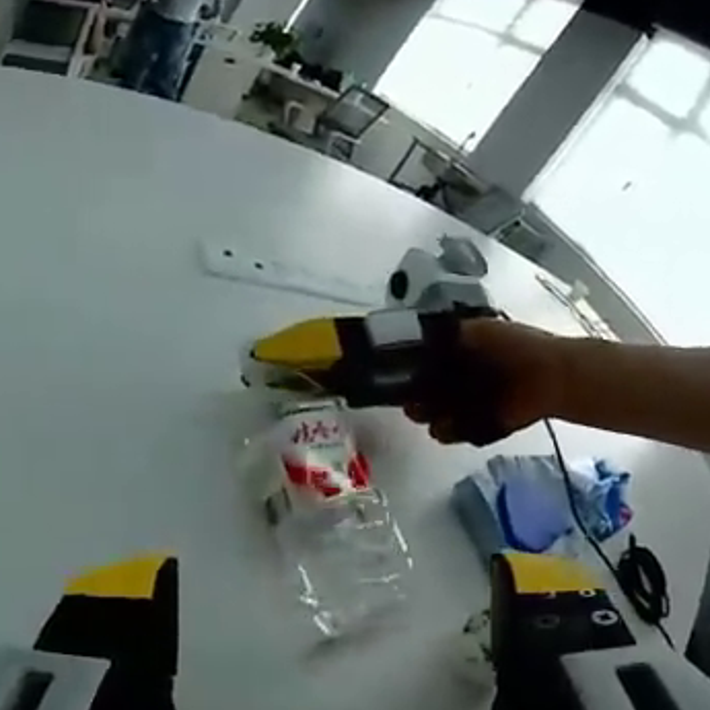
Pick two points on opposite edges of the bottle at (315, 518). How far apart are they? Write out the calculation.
Real size ≈ 5.9 cm
Opposite edges: (274, 537), (380, 491)
Size in pixels = √((380 - 274)² + (537 - 491)²) = 116 px
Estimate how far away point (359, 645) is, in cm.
20.0
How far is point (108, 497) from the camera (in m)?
0.188
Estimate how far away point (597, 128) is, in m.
2.122
